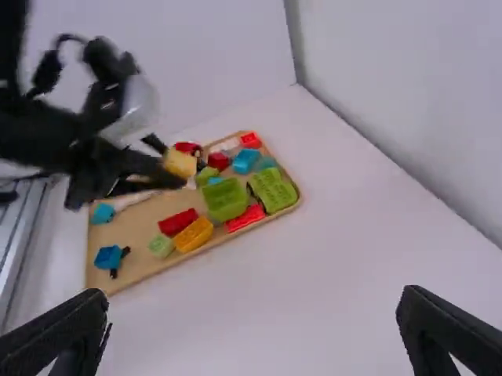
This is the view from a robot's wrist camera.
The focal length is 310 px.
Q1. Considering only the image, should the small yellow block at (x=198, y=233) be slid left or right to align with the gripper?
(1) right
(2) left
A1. 1

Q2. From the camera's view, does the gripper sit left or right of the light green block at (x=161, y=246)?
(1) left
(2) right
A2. 2

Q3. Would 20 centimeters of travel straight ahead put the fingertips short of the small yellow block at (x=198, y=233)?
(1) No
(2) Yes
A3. 2

